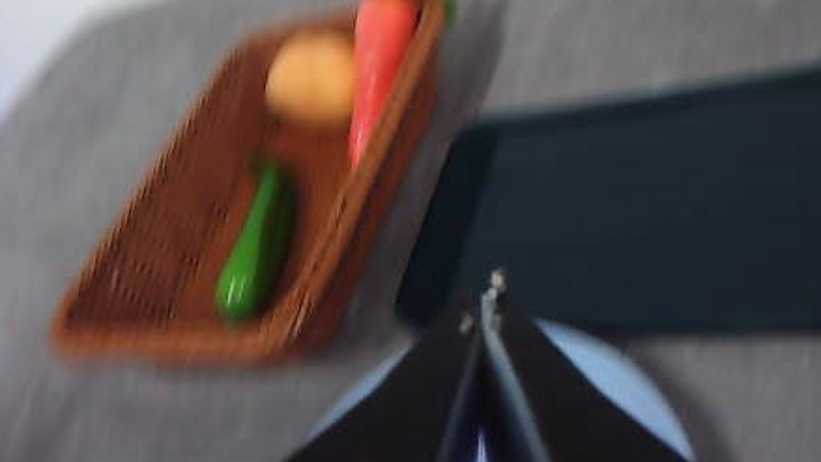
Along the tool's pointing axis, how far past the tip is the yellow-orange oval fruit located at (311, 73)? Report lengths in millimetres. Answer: 423 millimetres
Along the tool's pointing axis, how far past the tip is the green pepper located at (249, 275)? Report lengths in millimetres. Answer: 306 millimetres
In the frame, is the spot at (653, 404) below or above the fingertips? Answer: below
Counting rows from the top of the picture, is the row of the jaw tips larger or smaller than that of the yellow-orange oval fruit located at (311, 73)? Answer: larger
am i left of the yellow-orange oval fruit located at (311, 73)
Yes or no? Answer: no
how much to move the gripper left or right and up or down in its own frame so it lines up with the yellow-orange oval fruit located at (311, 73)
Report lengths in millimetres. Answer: left 112 millimetres, down 82 millimetres
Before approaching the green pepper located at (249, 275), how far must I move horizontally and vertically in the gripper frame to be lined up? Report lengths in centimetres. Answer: left 13.1 centimetres, down 16.7 centimetres
